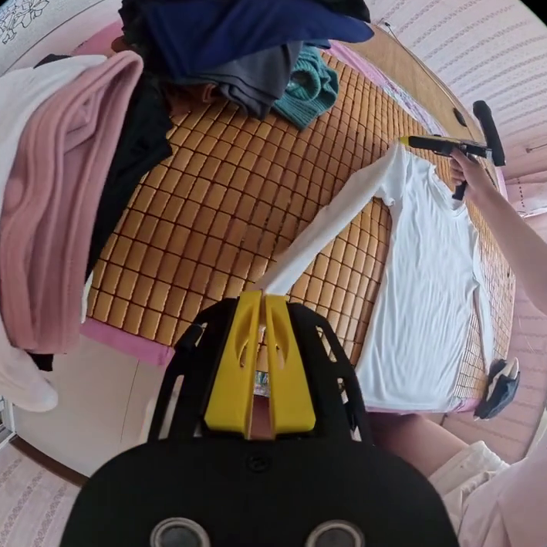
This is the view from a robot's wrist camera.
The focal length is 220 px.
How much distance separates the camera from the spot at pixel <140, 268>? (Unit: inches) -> approx. 11.0 inches
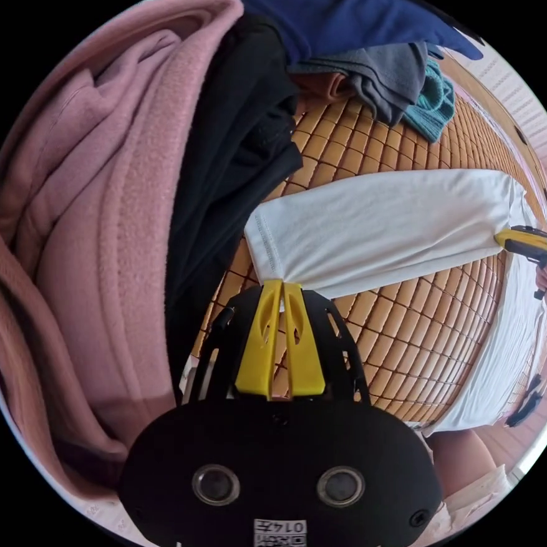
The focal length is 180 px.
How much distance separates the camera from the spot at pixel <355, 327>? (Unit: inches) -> approx. 7.4 inches
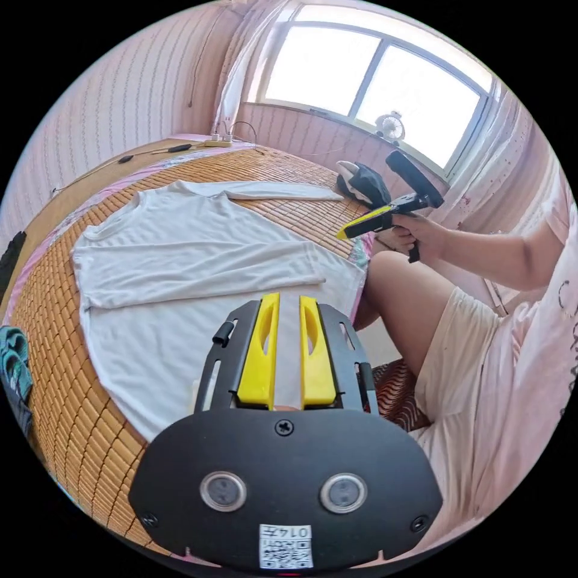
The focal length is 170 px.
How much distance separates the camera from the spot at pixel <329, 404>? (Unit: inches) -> approx. 2.4 inches
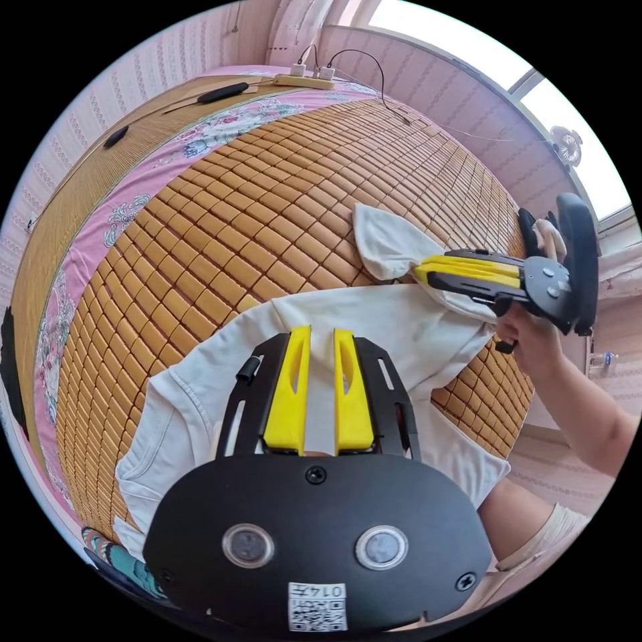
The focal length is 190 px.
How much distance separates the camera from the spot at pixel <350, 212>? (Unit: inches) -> approx. 9.1 inches
